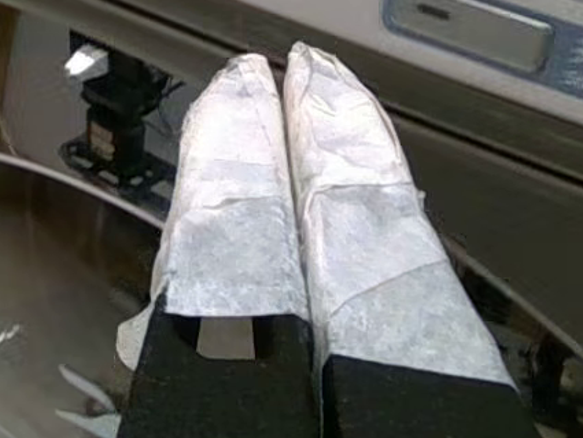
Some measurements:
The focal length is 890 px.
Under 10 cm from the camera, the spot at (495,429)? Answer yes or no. Yes
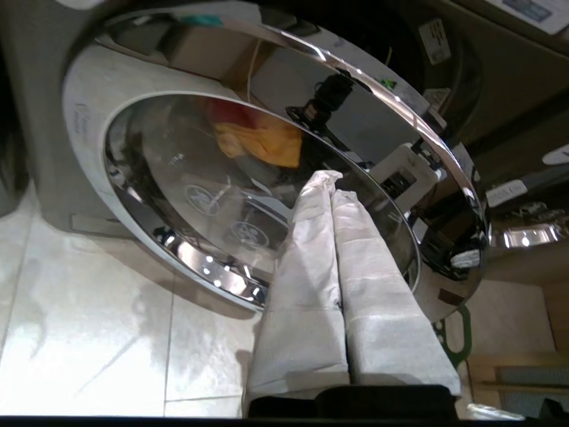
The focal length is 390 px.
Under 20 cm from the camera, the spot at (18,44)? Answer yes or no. No
